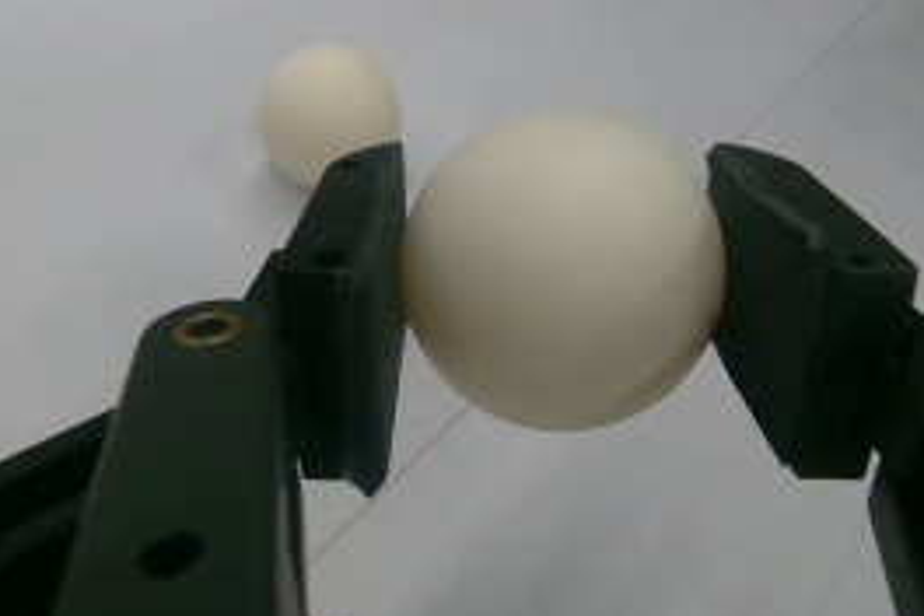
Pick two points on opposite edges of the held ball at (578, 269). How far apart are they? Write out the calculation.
Real span ≈ 4.3 cm
Edges: (404, 269), (722, 269)
Apparent span = 722 - 404 = 318 px
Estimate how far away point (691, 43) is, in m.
0.299
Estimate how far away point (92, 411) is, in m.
0.173
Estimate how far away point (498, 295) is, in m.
0.093
